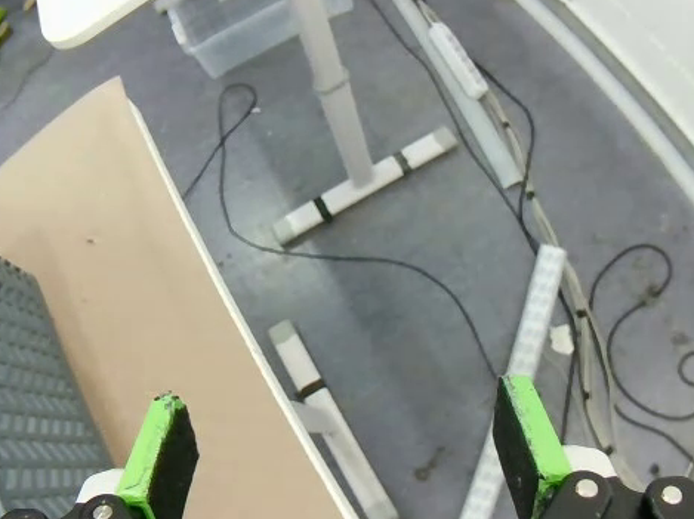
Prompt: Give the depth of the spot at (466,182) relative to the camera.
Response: The camera is 1.30 metres from the spot at (466,182).

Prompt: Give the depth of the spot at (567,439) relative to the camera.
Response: The camera is 1.06 metres from the spot at (567,439).

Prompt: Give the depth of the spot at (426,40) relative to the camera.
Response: The camera is 1.45 metres from the spot at (426,40).

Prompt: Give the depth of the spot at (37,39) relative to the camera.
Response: The camera is 1.82 metres from the spot at (37,39).

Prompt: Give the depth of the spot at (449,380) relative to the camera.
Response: The camera is 1.16 metres from the spot at (449,380).

